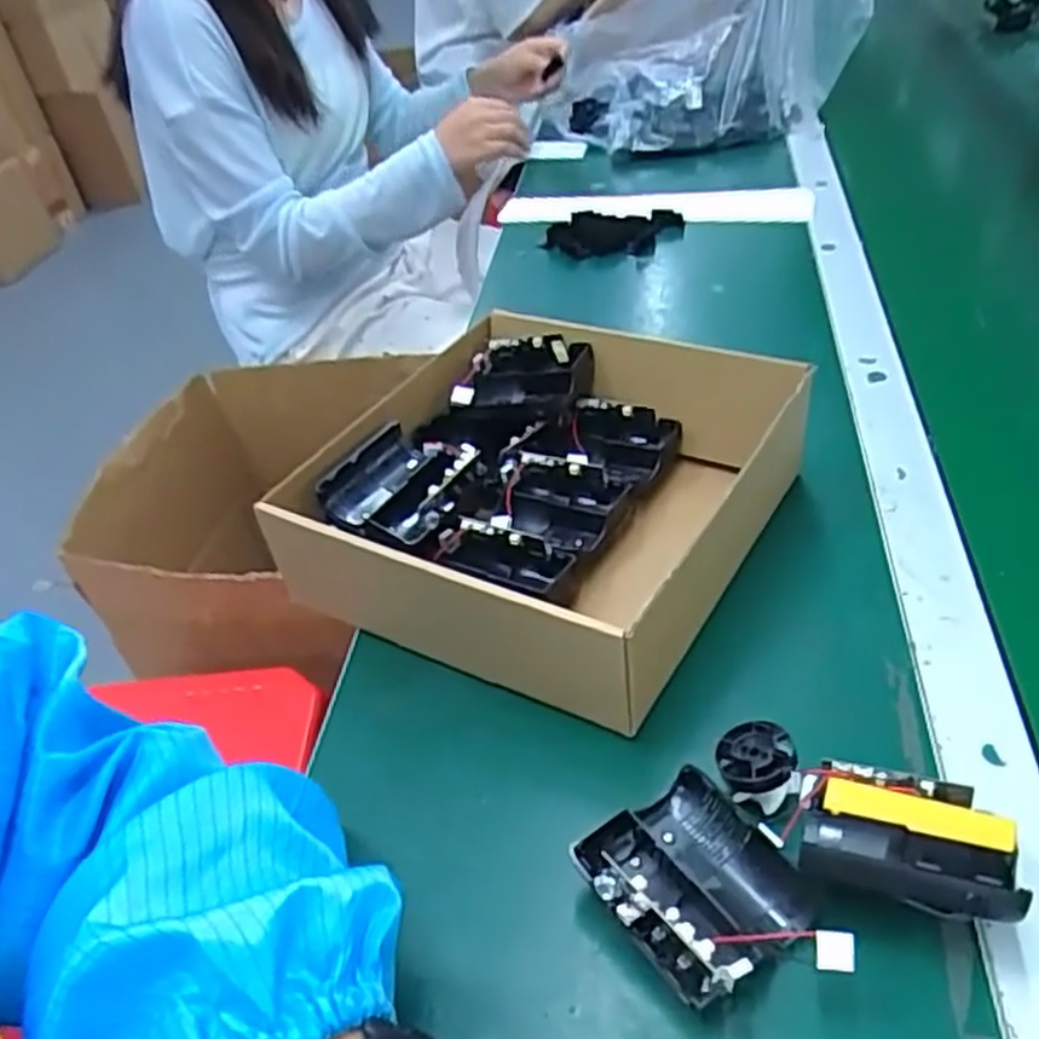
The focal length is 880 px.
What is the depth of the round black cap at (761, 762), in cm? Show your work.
Opposite edges: (714, 757), (798, 757)
Physical span: about 3.6 cm
Span in pixels = 798 - 714 = 84 px
Depth = focal length * physical span / span in pixels = 880 * 3.6 / 84 = 37.7 cm
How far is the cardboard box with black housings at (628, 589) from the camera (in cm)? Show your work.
Opposite edges: (263, 496), (681, 661)
Physical span: about 26.5 cm
Span in pixels = sqrt((681 - 263)^2 + (661 - 496)^2) = 449 px
Depth = focal length * physical span / span in pixels = 880 * 26.5 / 449 = 51.9 cm
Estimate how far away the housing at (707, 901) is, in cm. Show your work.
Opposite edges: (611, 816), (734, 991)
Physical span: about 8.4 cm
Span in pixels = sqrt((734 - 611)^2 + (991 - 816)^2) = 214 px
Depth = focal length * physical span / span in pixels = 880 * 8.4 / 214 = 34.5 cm
